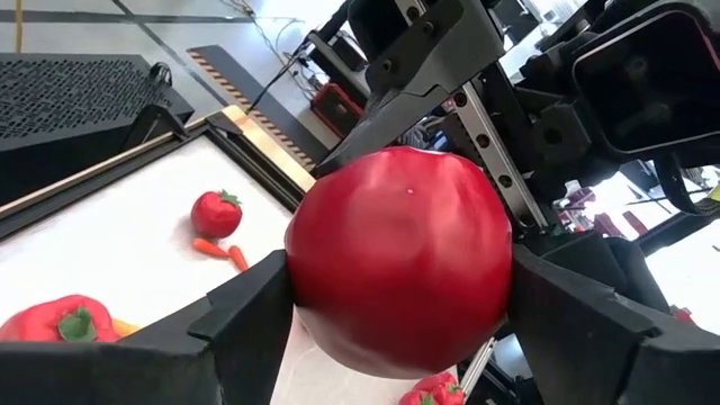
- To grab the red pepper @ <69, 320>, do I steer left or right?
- left
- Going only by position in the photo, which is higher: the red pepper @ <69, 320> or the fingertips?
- the fingertips
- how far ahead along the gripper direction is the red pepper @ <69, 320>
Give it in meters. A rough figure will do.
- about 0.14m
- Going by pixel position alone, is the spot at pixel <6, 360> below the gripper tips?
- yes
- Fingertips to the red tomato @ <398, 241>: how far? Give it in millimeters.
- about 28mm
